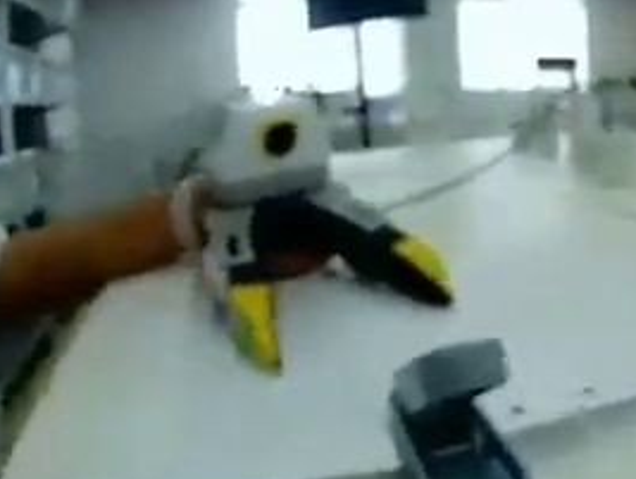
### Depth reading at pixel [460, 96], in mm?
Depth: 4433 mm.

### Depth reading at pixel [468, 461], in mm?
Estimated at 129 mm.

### Of pixel [444, 15] and pixel [151, 413], which lies nearer to the camera?
I'd say pixel [151, 413].

### Compared with pixel [608, 294], is pixel [387, 103] closer to the camera? (yes/no)
No

### Say the depth of pixel [251, 249]. [mm]
About 293 mm.

